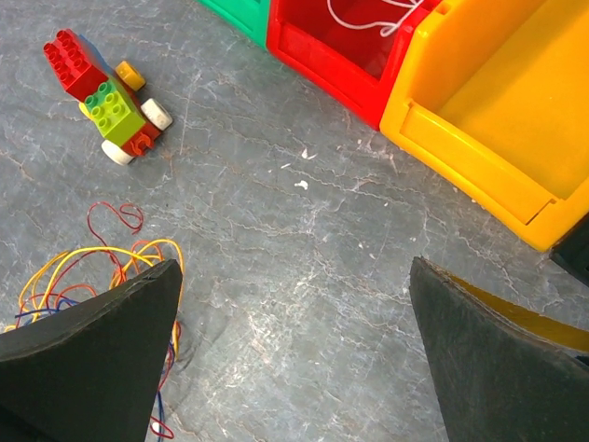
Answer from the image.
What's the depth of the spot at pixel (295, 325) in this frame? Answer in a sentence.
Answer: As far as I can tell, the spot at pixel (295, 325) is 0.273 m from the camera.
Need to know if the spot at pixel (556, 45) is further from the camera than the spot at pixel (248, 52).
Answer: No
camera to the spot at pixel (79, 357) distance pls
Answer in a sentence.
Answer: The distance between the lens and the spot at pixel (79, 357) is 0.082 m.
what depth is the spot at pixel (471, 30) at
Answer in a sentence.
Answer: The image puts the spot at pixel (471, 30) at a depth of 0.231 m.
